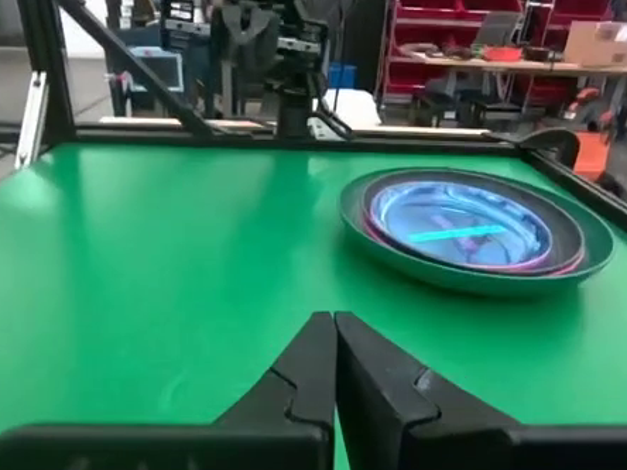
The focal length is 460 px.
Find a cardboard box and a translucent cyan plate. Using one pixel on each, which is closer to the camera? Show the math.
Cardboard box: pixel (602, 43), depth: about 263.9 cm
Translucent cyan plate: pixel (461, 225), depth: about 43.7 cm
Compare the depths: 43.7 < 263.9
Answer: translucent cyan plate
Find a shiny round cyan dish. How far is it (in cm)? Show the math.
Position in the image: (527, 233)
Edge pixels: (363, 206), (582, 237)
Apparent size = sqrt((582 - 363)^2 + (237 - 206)^2) = 221 px
Real size: about 19.6 cm
Distance from the camera = focal length * real size / apparent size = 460 * 19.6 / 221 = 40.8 cm
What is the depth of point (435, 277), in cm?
36.2
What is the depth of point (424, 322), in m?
0.352
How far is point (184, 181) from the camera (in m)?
0.586
